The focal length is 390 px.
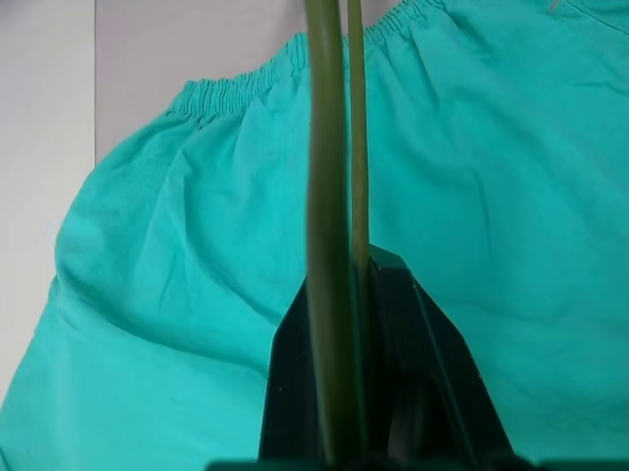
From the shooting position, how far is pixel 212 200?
0.740 ft

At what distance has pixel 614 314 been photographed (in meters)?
0.144

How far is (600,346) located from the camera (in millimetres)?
143

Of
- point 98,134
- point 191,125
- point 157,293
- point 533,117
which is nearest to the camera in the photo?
point 533,117

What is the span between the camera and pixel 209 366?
0.192 m

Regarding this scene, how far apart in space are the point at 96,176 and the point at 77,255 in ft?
0.193

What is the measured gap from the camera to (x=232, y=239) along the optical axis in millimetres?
212

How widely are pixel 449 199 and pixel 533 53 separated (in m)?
0.085

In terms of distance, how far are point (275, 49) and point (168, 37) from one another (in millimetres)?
122

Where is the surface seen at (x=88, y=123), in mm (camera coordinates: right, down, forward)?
(-195, -100, 337)

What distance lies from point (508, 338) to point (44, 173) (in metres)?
0.376

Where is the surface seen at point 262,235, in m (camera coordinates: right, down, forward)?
(-0.026, -0.001, 0.208)

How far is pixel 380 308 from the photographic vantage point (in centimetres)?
6.9

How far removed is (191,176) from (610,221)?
21.5cm

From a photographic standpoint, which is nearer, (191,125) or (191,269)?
(191,269)

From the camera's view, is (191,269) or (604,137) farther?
(191,269)

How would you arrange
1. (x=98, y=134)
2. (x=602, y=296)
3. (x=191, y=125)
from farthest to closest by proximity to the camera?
(x=98, y=134)
(x=191, y=125)
(x=602, y=296)

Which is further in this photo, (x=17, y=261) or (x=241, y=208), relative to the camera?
(x=17, y=261)

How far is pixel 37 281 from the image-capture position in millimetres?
293

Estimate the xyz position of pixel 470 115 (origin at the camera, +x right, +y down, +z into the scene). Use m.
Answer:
(0.078, -0.060, 0.188)

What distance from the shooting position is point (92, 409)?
211 millimetres

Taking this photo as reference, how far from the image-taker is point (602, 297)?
14.8 centimetres

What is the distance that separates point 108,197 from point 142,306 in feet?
0.281
